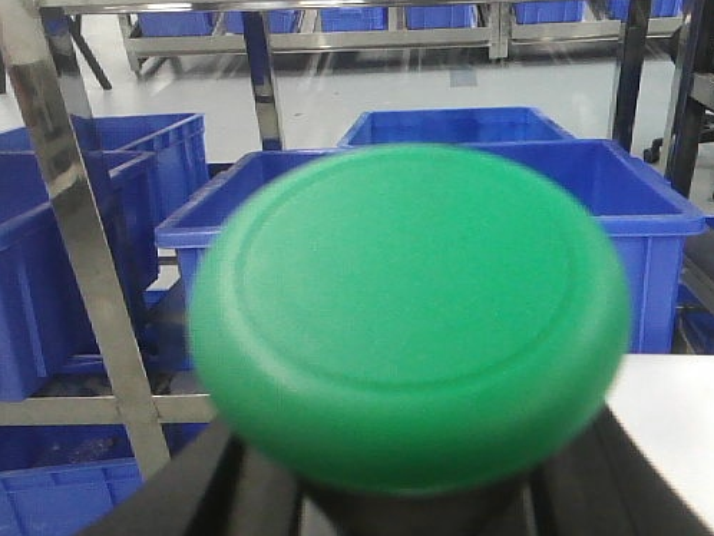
The distance from the camera to the round green-capped push button comes out to 7.4 centimetres.
The real width of the round green-capped push button is roughly 4.9 centimetres.
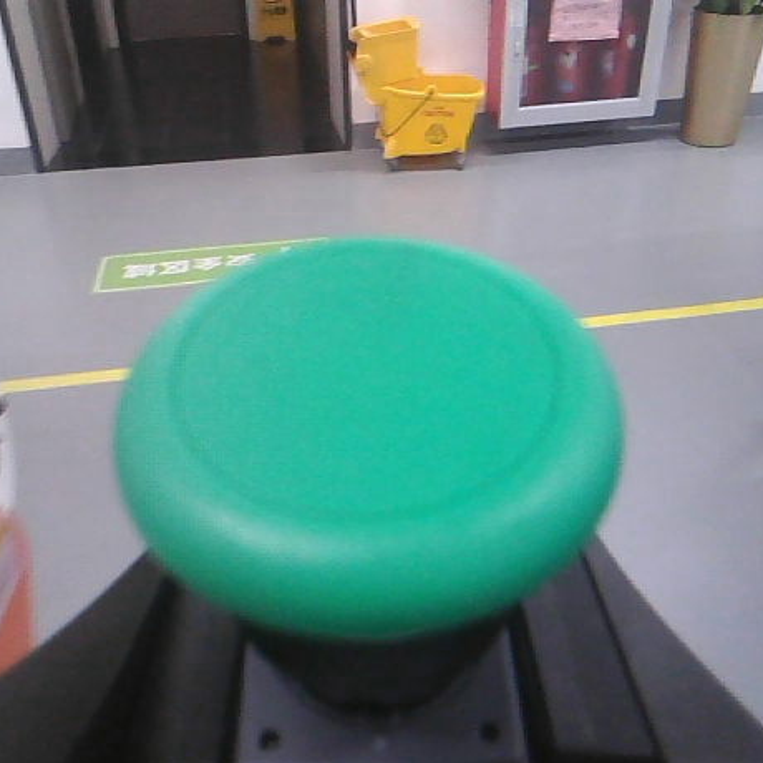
The distance from the camera to the green button comes out to 7.3 centimetres.
The real width of the green button is roughly 4.5 centimetres.
